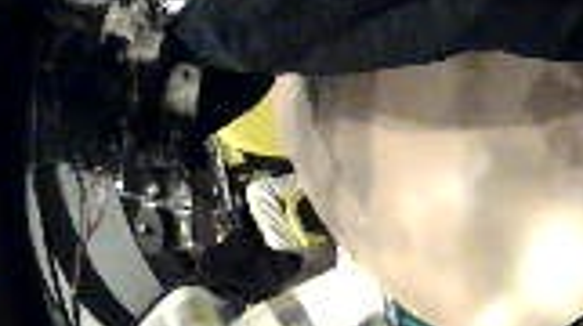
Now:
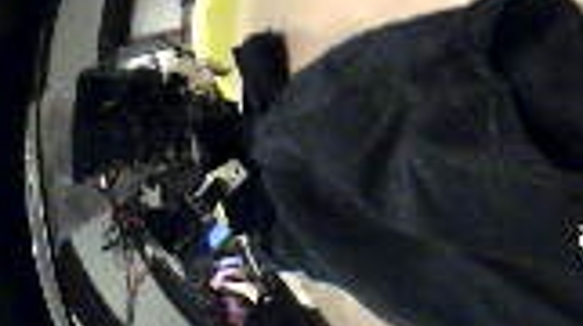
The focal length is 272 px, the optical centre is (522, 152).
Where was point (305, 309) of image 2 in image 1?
[274, 254]
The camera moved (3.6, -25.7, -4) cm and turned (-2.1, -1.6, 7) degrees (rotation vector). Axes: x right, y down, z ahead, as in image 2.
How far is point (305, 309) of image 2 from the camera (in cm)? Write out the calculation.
Match in image 1: (274, 254)
Lens distortion: too large to triangulate
Estimated depth ≈ 112.1 cm
